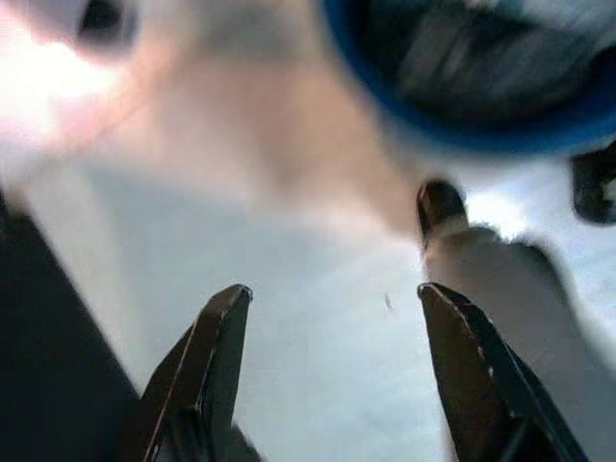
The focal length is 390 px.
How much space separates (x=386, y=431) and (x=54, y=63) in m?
0.798

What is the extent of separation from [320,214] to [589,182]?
37.2cm

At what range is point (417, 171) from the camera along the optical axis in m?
0.566

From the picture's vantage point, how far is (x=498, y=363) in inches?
2.98

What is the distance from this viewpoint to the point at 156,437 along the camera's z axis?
64 millimetres

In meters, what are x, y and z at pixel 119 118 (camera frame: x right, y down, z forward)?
(-0.309, -0.176, 0.627)

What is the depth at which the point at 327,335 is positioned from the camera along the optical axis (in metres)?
0.643

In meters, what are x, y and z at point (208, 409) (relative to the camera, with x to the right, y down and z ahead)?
(-0.019, 0.034, 0.072)

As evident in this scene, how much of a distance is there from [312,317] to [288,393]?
15.3cm

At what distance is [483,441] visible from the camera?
75 millimetres

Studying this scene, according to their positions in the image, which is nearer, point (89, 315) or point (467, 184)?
point (467, 184)

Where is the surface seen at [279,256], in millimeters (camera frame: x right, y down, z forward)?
(-52, 45, 630)

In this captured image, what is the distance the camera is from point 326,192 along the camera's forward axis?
590 millimetres

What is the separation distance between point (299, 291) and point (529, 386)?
22.47 inches

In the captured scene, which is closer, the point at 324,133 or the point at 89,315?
the point at 324,133

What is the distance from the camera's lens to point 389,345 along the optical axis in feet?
2.037

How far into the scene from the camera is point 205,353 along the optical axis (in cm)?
7.9

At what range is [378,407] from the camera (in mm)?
639

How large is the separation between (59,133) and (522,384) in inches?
30.15

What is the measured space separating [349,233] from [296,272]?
109mm

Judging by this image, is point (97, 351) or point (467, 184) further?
point (97, 351)
